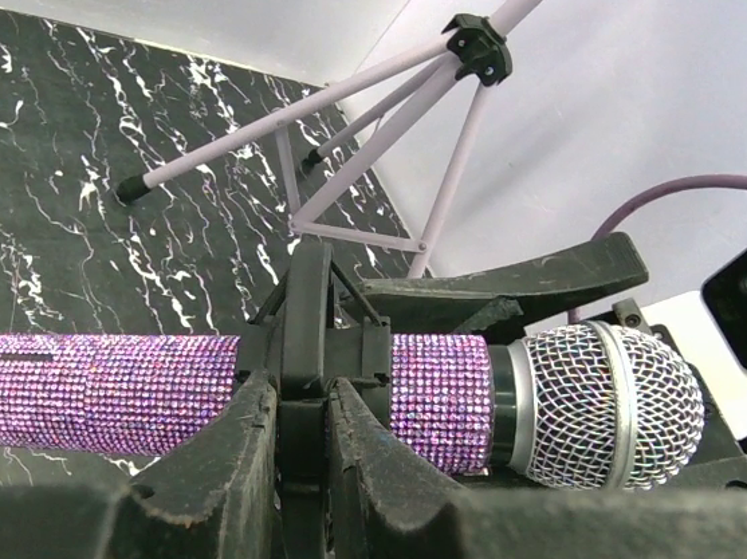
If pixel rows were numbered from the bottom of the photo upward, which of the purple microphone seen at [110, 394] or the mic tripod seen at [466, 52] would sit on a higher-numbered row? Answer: The mic tripod.
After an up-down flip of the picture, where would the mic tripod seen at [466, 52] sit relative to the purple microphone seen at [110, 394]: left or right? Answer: Right.
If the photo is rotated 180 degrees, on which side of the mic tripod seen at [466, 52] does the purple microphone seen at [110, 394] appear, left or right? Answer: Right.
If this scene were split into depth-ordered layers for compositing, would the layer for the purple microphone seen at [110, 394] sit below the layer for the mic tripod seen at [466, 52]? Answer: No.
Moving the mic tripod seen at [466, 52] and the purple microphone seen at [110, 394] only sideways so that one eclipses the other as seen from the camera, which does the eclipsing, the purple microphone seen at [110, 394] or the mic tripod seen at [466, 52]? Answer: The purple microphone.
